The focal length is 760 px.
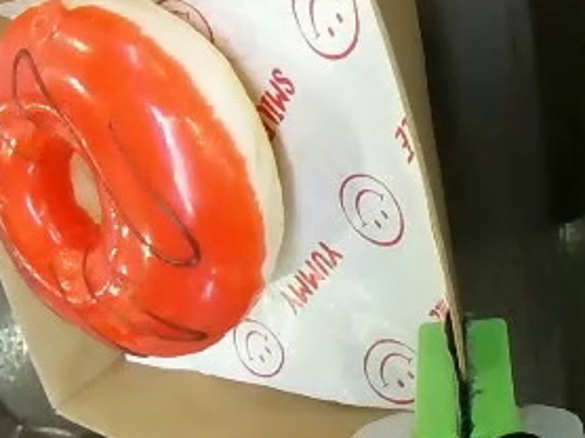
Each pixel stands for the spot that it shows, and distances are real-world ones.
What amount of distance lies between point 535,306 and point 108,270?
0.123m

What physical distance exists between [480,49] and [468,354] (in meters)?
0.102

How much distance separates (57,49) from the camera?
6.24 inches

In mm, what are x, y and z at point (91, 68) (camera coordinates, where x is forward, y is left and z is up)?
(154, 42, 30)

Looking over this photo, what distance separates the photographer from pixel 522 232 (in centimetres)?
22.2

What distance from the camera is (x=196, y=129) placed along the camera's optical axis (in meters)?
0.150

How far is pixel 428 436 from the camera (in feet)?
0.376

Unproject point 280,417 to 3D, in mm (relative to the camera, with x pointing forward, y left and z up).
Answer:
(218, 4, -58)

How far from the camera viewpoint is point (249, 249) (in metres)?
0.160

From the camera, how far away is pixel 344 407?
0.686 ft

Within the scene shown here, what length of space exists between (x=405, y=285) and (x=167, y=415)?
10.3 cm

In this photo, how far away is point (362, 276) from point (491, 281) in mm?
59

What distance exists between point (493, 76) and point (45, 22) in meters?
0.121

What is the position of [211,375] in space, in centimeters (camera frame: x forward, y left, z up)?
(24.6, 2.7, -5.1)

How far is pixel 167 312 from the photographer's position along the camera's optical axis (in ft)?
0.552

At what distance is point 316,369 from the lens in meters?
0.210

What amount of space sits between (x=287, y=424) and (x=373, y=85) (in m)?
0.107

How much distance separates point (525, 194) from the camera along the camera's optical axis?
0.709 feet
